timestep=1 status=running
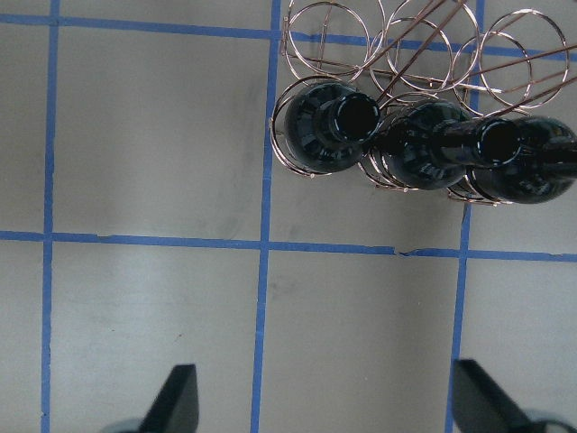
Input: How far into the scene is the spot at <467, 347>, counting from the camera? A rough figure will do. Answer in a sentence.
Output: The estimated depth of the spot at <467, 347> from the camera is 51 cm.
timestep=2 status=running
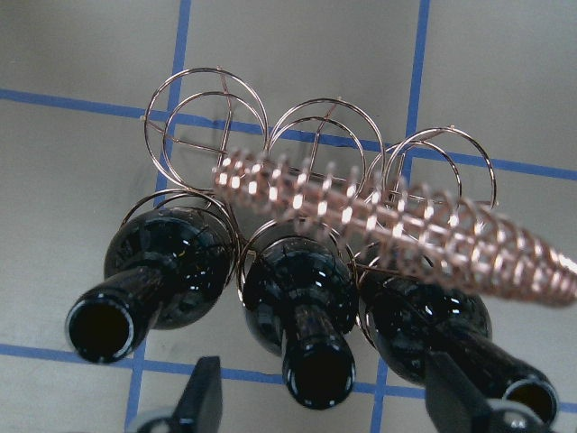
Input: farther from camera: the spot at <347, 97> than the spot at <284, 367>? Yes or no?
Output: yes
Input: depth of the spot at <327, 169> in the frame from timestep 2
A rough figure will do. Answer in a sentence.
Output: Measured from the camera, the spot at <327, 169> in the frame from timestep 2 is 41 cm away.
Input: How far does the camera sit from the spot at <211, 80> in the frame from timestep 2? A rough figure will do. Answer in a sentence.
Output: Measured from the camera, the spot at <211, 80> in the frame from timestep 2 is 40 cm away.
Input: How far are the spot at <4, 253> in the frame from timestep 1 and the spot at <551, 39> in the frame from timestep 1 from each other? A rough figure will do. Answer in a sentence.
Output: The distance of the spot at <4, 253> in the frame from timestep 1 from the spot at <551, 39> in the frame from timestep 1 is about 68 cm.
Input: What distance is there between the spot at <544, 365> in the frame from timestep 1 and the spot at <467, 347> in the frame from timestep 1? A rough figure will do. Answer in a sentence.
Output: The actual distance between the spot at <544, 365> in the frame from timestep 1 and the spot at <467, 347> in the frame from timestep 1 is close to 10 cm.
